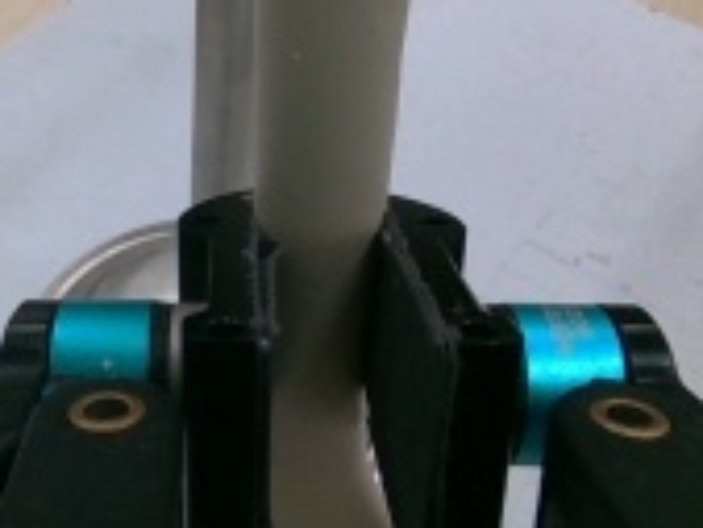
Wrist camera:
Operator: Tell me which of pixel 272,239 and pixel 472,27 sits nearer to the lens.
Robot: Closer: pixel 272,239
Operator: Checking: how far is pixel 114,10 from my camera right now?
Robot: About 18.0 inches from the camera.
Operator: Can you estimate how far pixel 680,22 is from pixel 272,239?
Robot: They're about 18.7 inches apart.
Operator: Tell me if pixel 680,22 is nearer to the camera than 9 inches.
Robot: No
